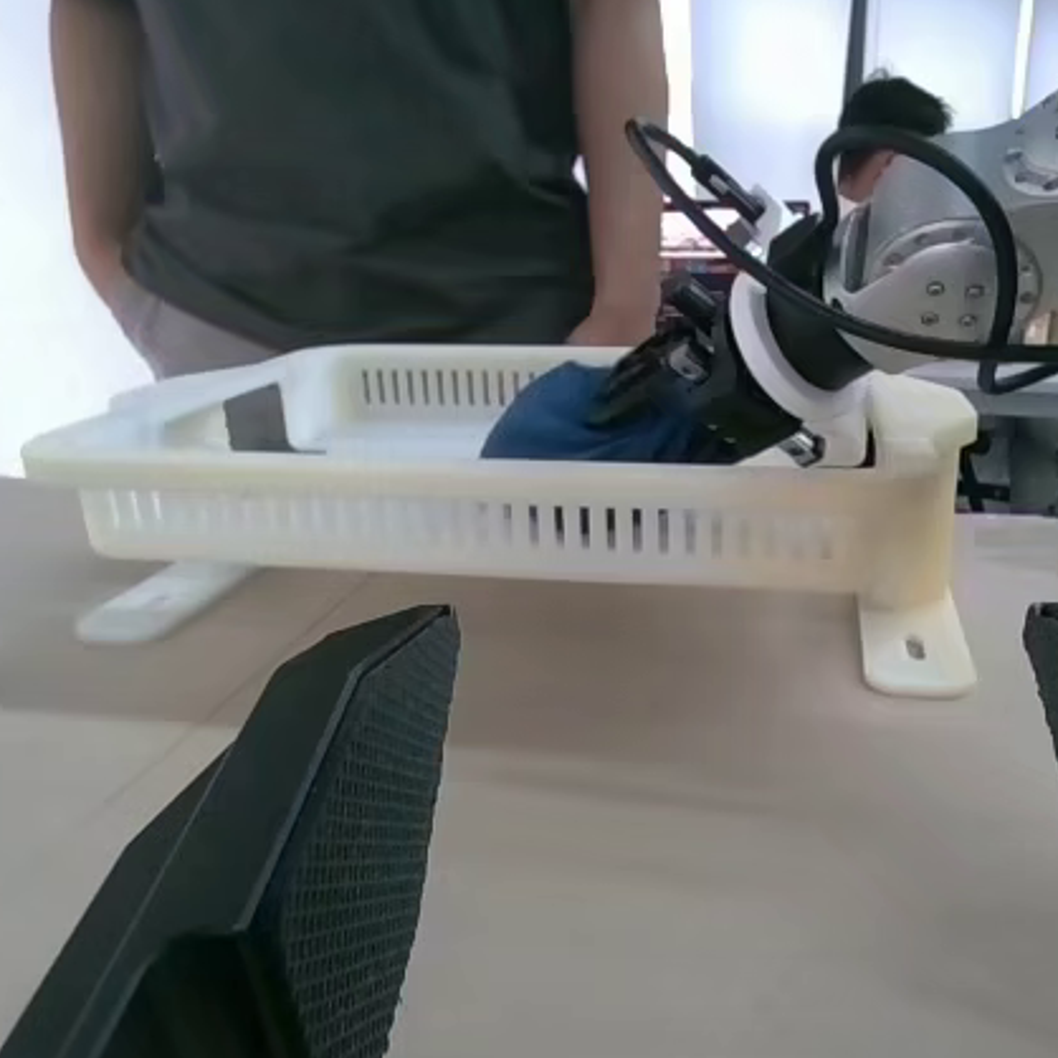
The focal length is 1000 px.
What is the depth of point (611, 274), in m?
0.80
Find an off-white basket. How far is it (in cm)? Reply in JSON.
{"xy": [388, 489], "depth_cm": 36.7}
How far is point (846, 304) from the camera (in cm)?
32.1
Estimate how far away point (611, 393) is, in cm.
42.1
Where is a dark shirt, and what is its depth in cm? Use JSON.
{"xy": [365, 229], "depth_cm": 77.3}
